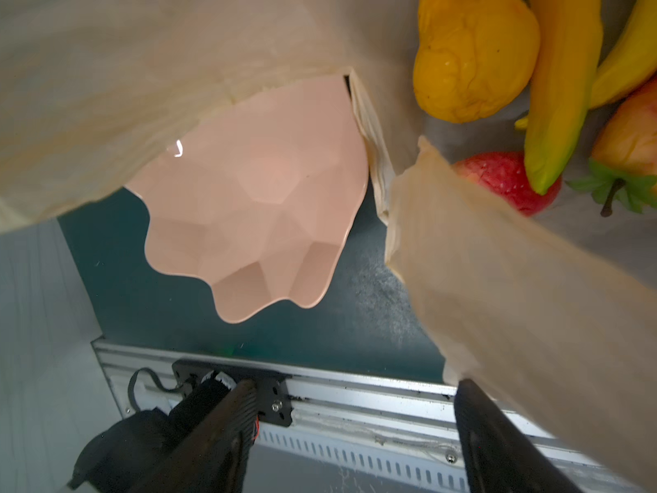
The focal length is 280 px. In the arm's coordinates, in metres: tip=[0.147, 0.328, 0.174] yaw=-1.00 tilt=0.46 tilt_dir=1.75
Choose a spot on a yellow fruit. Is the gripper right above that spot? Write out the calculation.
Yellow fruit: at (478, 36)
Going straight down, the gripper lands at: (428, 250)
Gap right in the image ≈ 0.023 m
Gap up in the image ≈ 0.127 m
Image right, in the arm's axes = (cos(yaw), sin(yaw)) = (cos(-1.00), sin(-1.00)) = (0.540, -0.841)
Image up, in the arm's axes = (-sin(yaw), cos(yaw)) = (0.841, 0.540)
Move = gap right × image right + gap up × image up = 0.023 × (0.540, -0.841) + 0.127 × (0.841, 0.540) = (0.119, 0.049) m
Goal = tip + move = (0.147, 0.328) + (0.119, 0.049) = (0.266, 0.377) m
Distance to move = √(0.119² + 0.049²) = 0.129 m
Lined up (within 0.02 m)? 0.129 ≥ 0.02, so no
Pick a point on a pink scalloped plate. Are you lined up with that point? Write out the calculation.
Pink scalloped plate: at (250, 194)
Going straight down, the gripper lands at: (428, 250)
Gap right in the image ≈ -0.176 m
Gap up in the image ≈ 0.035 m
Image right, in the arm's axes = (cos(yaw), sin(yaw)) = (cos(-1.00), sin(-1.00)) = (0.540, -0.841)
Image up, in the arm's axes = (-sin(yaw), cos(yaw)) = (0.841, 0.540)
Move = gap right × image right + gap up × image up = -0.176 × (0.540, -0.841) + 0.035 × (0.841, 0.540) = (-0.066, 0.167) m
Goal = tip + move = (0.147, 0.328) + (-0.066, 0.167) = (0.081, 0.495) m
Distance to move = √((-0.066)² + 0.167²) = 0.180 m
Lined up (within 0.02 m)? 0.180 ≥ 0.02, so no
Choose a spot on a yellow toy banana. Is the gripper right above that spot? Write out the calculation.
Yellow toy banana: at (570, 26)
Going straight down, the gripper lands at: (428, 250)
Gap right in the image ≈ 0.067 m
Gap up in the image ≈ 0.132 m
Image right, in the arm's axes = (cos(yaw), sin(yaw)) = (cos(-1.00), sin(-1.00)) = (0.540, -0.841)
Image up, in the arm's axes = (-sin(yaw), cos(yaw)) = (0.841, 0.540)
Move = gap right × image right + gap up × image up = 0.067 × (0.540, -0.841) + 0.132 × (0.841, 0.540) = (0.147, 0.015) m
Goal = tip + move = (0.147, 0.328) + (0.147, 0.015) = (0.294, 0.343) m
Distance to move = √(0.147² + 0.015²) = 0.148 m
Lined up (within 0.02 m)? 0.148 ≥ 0.02, so no
